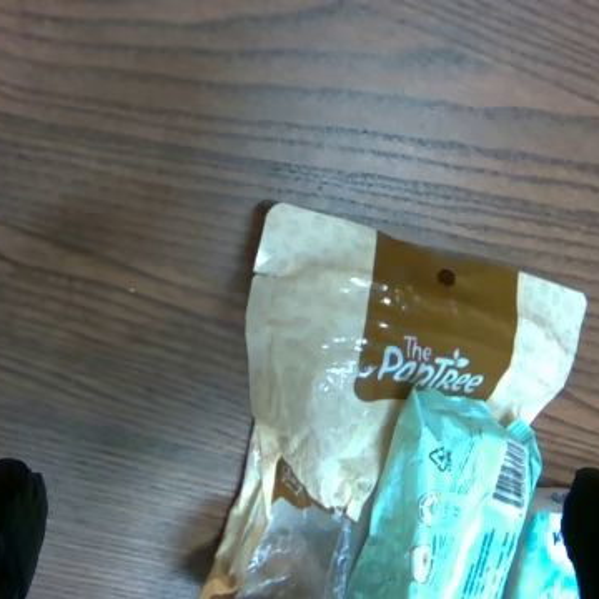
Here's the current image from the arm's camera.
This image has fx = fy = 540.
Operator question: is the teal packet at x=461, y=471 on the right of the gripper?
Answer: yes
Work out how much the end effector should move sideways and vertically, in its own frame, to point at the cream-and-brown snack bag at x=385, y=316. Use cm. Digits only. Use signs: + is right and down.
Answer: 3.2, 2.1
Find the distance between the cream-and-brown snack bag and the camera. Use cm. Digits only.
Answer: 20.1
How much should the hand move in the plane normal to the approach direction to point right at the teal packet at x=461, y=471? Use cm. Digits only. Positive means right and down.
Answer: 6.1, 7.3
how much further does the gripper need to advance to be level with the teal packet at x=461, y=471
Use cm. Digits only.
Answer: 8.2
